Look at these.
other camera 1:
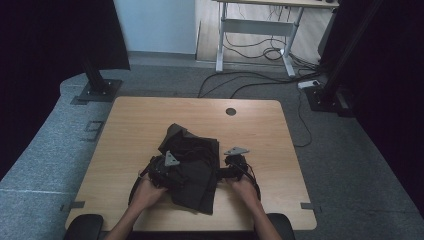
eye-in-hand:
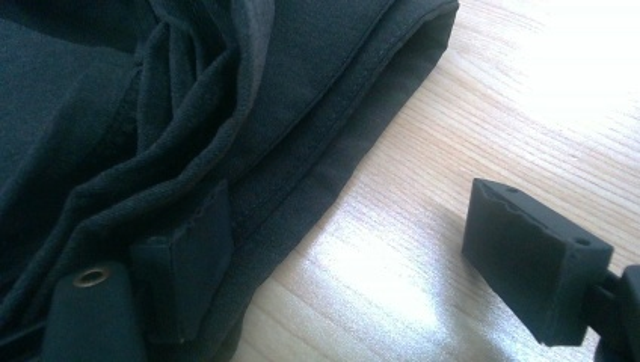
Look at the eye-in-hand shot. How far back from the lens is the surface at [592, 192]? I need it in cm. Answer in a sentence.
The photo places the surface at [592, 192] at a depth of 13 cm.
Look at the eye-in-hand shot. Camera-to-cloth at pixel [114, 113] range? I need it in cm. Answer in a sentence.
The z-distance from the camera to the cloth at pixel [114, 113] is 11 cm.
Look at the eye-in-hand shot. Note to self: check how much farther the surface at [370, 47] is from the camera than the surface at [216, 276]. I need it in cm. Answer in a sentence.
The additional distance from the camera to the surface at [370, 47], beyond the surface at [216, 276], is 3 cm.
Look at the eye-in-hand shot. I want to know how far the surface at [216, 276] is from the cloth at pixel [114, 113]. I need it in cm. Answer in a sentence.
The estimated distance from the cloth at pixel [114, 113] to the surface at [216, 276] is 7 cm.
